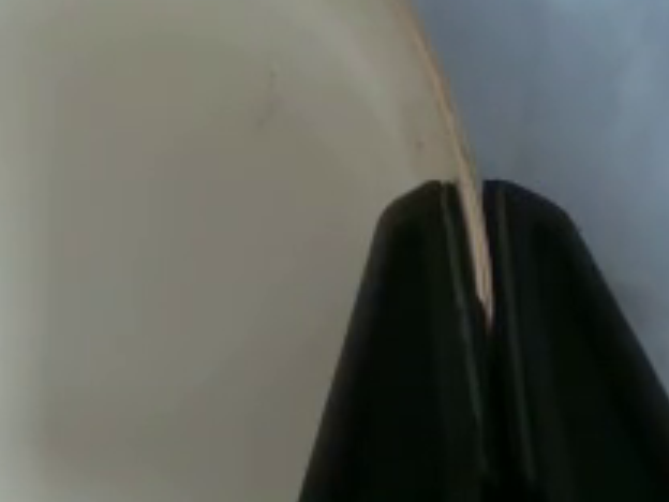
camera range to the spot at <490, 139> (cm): 88.6
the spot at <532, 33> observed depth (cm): 89.0
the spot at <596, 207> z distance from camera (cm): 86.4
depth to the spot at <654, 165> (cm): 85.8
